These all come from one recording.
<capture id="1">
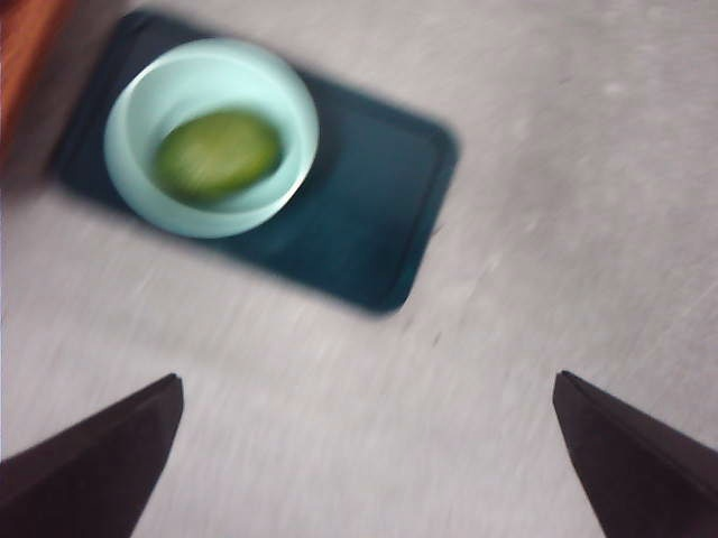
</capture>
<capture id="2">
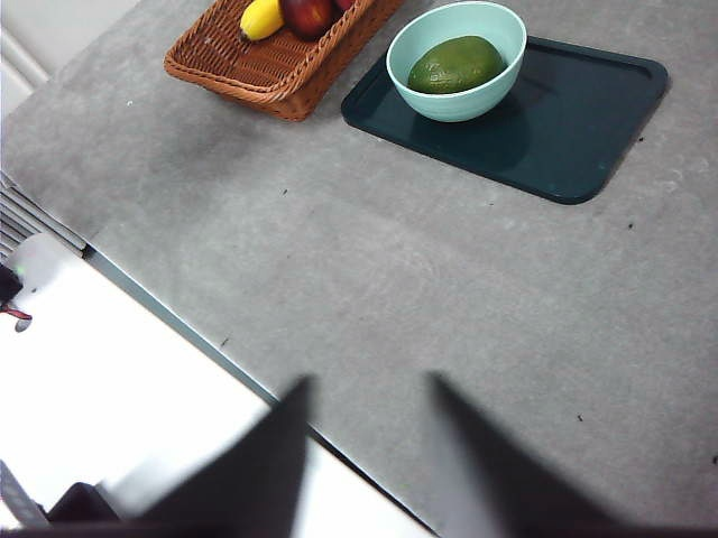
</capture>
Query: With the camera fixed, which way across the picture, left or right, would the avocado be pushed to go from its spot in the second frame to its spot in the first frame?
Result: left
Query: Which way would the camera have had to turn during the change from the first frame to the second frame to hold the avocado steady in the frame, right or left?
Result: right
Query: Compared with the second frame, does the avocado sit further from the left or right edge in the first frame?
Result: right
